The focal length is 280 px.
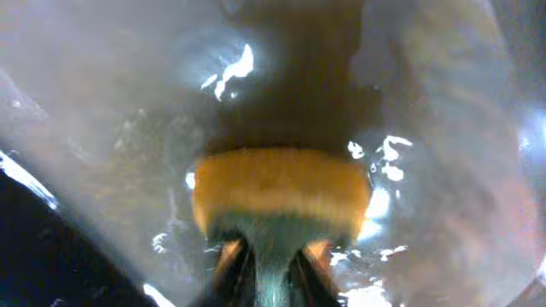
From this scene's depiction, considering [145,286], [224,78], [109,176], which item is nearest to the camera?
[224,78]

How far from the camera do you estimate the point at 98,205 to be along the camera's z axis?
0.108 metres

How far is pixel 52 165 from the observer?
101 millimetres

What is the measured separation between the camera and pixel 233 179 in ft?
0.289

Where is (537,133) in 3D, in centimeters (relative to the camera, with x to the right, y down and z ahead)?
(8.2, -0.6, 8.4)

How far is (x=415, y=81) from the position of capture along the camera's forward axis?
0.258 ft

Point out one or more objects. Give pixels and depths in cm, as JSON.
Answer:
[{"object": "yellow sponge", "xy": [281, 192], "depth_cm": 8.5}]

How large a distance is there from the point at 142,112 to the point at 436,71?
8.9cm

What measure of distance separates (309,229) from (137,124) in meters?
0.065

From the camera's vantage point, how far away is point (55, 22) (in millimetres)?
78

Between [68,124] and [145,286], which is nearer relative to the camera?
[68,124]

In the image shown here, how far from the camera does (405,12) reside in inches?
2.82

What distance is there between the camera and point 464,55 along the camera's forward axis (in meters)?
0.075

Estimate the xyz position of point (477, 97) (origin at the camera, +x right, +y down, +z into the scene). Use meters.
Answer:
(0.061, -0.016, 0.080)

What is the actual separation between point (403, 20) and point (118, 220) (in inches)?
4.76

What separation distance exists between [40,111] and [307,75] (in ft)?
0.290

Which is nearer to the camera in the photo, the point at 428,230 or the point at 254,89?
the point at 254,89

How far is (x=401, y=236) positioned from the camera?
105 millimetres
